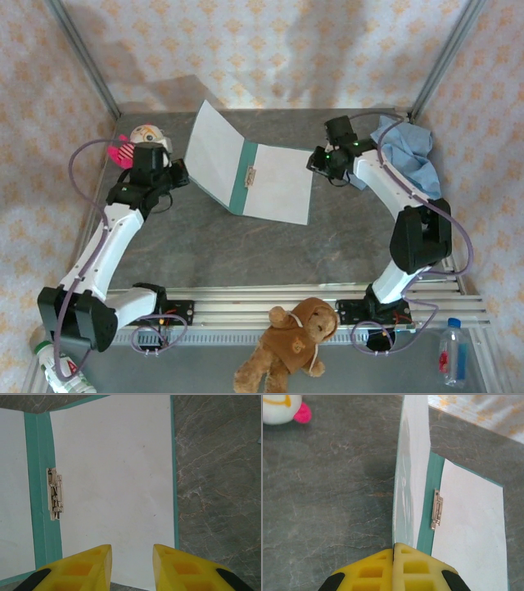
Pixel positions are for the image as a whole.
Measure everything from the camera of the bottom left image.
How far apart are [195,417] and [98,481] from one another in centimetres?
16.5

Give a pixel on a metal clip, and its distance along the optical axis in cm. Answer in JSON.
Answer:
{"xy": [54, 494], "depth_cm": 30.0}

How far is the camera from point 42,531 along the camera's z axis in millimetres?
322

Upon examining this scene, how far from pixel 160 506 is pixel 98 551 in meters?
0.15

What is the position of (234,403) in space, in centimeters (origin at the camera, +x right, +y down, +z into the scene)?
(11.6, -10.0, 18.0)

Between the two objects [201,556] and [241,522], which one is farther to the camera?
[201,556]

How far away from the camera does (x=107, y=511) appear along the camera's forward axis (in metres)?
0.26

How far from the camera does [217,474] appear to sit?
0.19 m

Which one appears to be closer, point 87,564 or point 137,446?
point 87,564

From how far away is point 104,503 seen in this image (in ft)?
0.85

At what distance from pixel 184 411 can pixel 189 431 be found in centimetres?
2.7

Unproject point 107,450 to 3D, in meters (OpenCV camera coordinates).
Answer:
(-0.038, -0.065, 0.249)

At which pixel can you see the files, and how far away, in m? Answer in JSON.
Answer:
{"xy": [114, 476], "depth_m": 0.248}

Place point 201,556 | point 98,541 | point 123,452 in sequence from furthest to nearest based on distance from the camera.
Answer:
1. point 98,541
2. point 123,452
3. point 201,556

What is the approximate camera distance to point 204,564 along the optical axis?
0.07 metres

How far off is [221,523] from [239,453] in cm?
8.5

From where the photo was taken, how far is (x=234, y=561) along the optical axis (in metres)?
0.19

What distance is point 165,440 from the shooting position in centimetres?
21.3

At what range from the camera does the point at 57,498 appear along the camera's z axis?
11.70 inches
